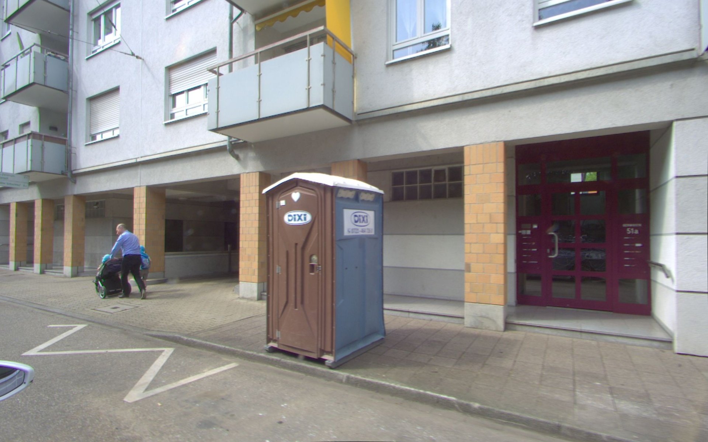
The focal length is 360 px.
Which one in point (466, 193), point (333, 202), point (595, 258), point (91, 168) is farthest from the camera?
point (91, 168)

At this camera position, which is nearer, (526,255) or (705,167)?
(705,167)

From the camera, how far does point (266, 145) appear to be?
8111mm

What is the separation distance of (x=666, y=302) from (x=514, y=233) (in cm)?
230

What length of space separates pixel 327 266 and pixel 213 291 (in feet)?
19.4

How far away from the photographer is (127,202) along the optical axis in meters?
14.4

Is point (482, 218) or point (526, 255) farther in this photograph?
point (526, 255)

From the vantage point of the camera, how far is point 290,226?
4396 millimetres

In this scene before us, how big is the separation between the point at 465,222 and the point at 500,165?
176 cm

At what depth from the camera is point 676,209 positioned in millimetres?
4625

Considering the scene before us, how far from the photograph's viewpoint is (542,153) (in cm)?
666

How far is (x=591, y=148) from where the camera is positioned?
20.6ft

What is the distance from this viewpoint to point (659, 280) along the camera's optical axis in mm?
5459

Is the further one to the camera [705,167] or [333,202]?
[705,167]

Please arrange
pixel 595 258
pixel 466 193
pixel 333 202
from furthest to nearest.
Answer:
pixel 595 258
pixel 466 193
pixel 333 202

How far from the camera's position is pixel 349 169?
22.7 feet

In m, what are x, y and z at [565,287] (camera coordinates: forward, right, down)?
(8.51, 4.96, 1.35)

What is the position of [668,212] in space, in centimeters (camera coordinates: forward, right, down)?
(497, 432, -20)

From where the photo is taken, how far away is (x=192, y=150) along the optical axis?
9.27 meters

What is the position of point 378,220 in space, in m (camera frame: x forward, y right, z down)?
(4.90, 0.32, -0.09)

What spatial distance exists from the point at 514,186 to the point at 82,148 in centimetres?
1388

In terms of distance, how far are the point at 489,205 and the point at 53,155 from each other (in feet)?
47.1

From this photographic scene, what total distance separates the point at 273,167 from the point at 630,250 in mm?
6827
